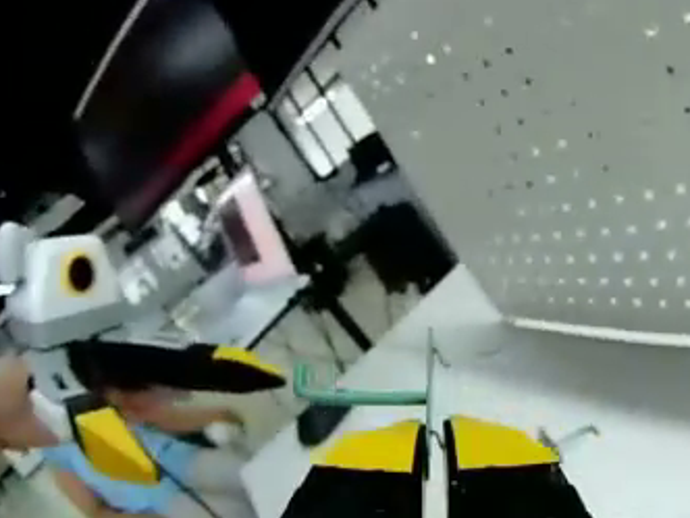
Seen from the camera, point (601, 417) lies at a depth of thirty centimetres.
From the look of it, point (470, 102) is thirty-three centimetres from the camera.
The estimated depth of point (237, 242) from the camera is one hundred four centimetres.
